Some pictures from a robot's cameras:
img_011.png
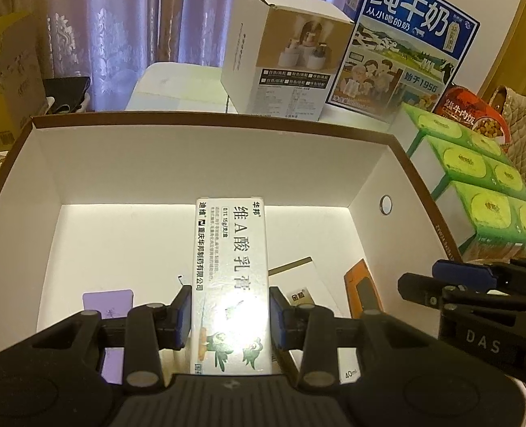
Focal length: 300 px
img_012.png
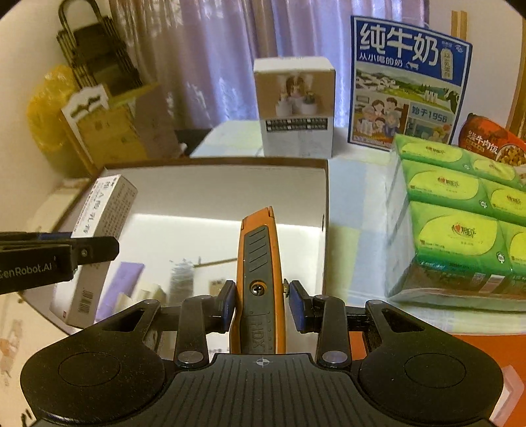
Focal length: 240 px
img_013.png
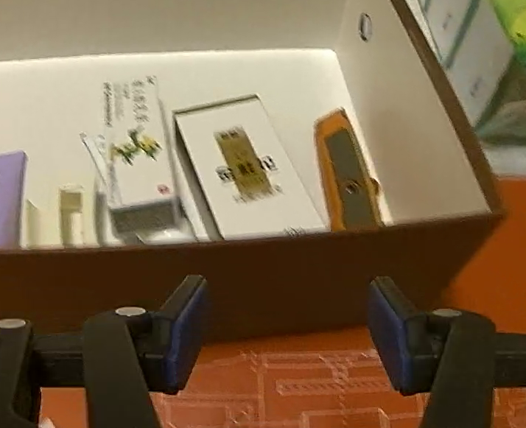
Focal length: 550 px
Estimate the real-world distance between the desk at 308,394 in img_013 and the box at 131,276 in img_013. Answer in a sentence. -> The straight-line distance between the desk at 308,394 in img_013 and the box at 131,276 in img_013 is 13.2 cm.
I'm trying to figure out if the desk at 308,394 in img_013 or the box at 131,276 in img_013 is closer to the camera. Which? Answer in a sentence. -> Of the desk at 308,394 in img_013 and the box at 131,276 in img_013, the camera is closer to the box.
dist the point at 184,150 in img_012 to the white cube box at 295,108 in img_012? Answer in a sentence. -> The distance from the point at 184,150 in img_012 to the white cube box at 295,108 in img_012 is 104.3 cm.
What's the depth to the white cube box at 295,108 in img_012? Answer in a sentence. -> The white cube box at 295,108 in img_012 lies at roughly 38.4 cm from the camera.
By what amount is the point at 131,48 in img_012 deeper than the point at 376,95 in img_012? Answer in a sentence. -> The point at 131,48 in img_012 sits deeper in the scene than the point at 376,95 in img_012, by 84.1 cm.
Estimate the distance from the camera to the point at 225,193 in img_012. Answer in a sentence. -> The range from the camera to the point at 225,193 in img_012 is 33.4 cm.
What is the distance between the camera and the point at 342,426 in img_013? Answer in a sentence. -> The camera is separated from the point at 342,426 in img_013 by 28.7 cm.
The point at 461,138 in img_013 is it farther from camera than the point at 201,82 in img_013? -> No.
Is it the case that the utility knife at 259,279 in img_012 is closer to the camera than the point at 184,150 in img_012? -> Yes.
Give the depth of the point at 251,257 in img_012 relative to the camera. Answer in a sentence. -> The camera sees the point at 251,257 in img_012 at a depth of 15.2 cm.
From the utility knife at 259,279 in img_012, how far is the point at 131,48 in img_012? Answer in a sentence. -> The distance of the utility knife at 259,279 in img_012 from the point at 131,48 in img_012 is about 194.7 cm.
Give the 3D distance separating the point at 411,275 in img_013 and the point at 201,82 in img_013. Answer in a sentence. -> Taking depth into account, the point at 411,275 in img_013 and the point at 201,82 in img_013 are 23.5 cm apart.
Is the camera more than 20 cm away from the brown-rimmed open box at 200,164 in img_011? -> Yes.
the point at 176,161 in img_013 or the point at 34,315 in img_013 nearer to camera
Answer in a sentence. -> Comparing the point at 176,161 in img_013 with the point at 34,315 in img_013, the nearer to the camera is the point at 34,315 in img_013.
